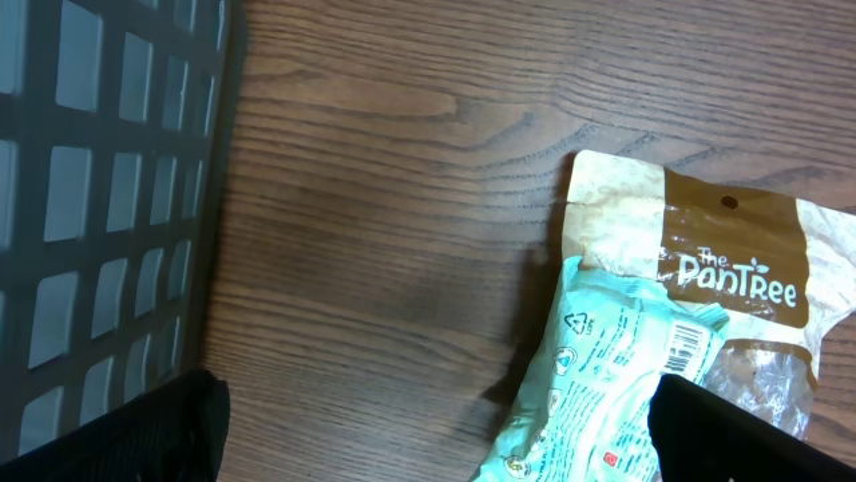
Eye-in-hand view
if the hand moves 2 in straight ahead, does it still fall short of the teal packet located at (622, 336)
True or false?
true
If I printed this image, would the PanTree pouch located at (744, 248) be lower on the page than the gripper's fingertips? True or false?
False.
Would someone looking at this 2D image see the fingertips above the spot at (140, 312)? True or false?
False.
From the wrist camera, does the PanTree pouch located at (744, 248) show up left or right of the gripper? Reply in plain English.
Right, that's it.
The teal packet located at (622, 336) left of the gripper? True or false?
false
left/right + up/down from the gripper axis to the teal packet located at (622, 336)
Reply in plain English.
The gripper should go 3.2 in right and 1.7 in down.
